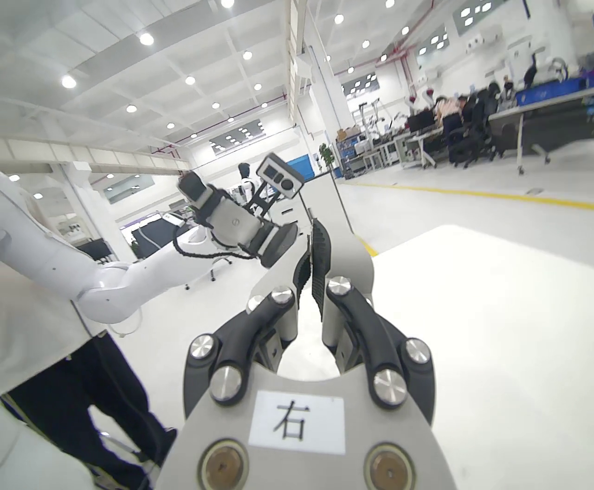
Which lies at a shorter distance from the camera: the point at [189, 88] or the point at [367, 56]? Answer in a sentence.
The point at [189, 88] is in front.

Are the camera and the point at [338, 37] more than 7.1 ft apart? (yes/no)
yes

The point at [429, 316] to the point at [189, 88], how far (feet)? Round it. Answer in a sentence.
I get 18 ft.

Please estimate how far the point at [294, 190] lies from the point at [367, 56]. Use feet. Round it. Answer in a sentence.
It comes to 23 ft.

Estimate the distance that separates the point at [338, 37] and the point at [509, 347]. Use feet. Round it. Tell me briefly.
Close to 19 ft.

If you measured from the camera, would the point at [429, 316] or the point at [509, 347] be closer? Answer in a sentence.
The point at [509, 347] is in front.

